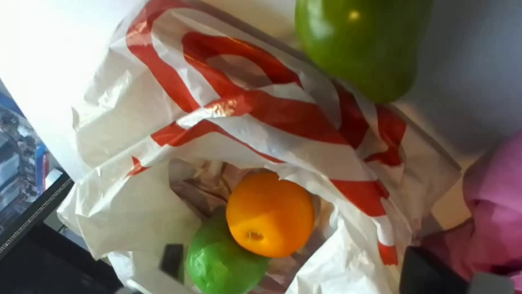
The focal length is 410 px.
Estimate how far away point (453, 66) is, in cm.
23.9
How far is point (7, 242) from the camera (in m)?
1.05
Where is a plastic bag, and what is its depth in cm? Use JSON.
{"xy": [282, 111], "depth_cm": 24.5}
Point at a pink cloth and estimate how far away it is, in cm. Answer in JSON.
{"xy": [521, 200], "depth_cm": 22.6}
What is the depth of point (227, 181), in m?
0.37
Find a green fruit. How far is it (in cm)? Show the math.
Location: (221, 264)
Opposite edges: (196, 232), (249, 291)
Apparent size = √((249 - 196)² + (291 - 232)²) = 79 px
Real size ≈ 7.3 cm
Depth = focal length × real size / apparent size = 410 × 7.3 / 79 = 37.9 cm
